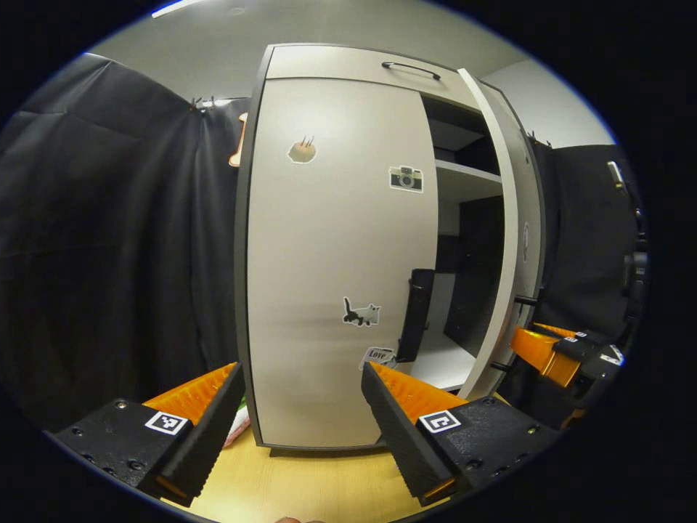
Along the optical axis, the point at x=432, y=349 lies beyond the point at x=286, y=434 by 213 mm.
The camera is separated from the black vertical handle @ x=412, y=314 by 271 mm.
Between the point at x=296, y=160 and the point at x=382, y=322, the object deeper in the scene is the point at x=382, y=322.
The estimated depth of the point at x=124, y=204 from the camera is 367 mm.
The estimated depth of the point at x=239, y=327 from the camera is 269 mm.
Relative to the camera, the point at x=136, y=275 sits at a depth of 428 mm.
